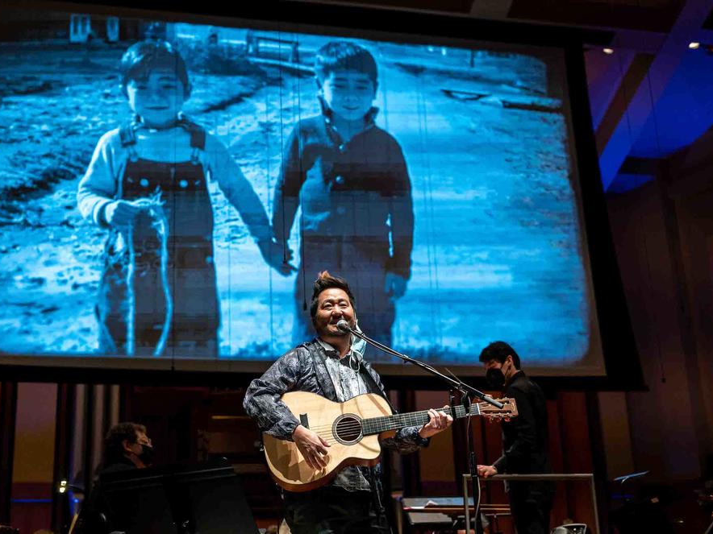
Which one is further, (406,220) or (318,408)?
(406,220)

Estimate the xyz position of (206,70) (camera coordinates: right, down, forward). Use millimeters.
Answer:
(-1352, -1778, 7663)

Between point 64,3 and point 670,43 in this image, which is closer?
point 64,3

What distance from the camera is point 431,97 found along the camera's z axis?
800cm

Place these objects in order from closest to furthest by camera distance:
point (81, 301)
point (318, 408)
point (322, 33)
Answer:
point (318, 408)
point (81, 301)
point (322, 33)

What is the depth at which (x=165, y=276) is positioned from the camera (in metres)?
6.95

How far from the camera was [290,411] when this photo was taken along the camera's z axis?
11.4ft

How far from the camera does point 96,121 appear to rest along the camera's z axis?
7.29 meters

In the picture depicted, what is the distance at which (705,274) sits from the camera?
10055mm

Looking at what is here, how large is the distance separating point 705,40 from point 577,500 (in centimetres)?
512

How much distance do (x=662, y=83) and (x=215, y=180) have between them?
204 inches

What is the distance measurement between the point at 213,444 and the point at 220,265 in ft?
7.79

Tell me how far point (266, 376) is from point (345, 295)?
0.52 meters

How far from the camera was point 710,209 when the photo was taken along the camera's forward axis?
1011 cm

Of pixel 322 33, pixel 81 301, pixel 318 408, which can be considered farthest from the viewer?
pixel 322 33

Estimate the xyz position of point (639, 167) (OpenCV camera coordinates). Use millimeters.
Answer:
(3659, -1294, 10933)

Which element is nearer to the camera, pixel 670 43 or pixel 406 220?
pixel 406 220

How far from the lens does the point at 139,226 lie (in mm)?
7018

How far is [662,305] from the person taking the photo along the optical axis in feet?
34.7

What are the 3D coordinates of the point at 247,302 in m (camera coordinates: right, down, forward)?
(-0.90, 0.29, 6.99)

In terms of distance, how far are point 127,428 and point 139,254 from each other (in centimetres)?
224

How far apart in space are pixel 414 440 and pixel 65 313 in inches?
158

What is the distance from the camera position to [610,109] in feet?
32.6
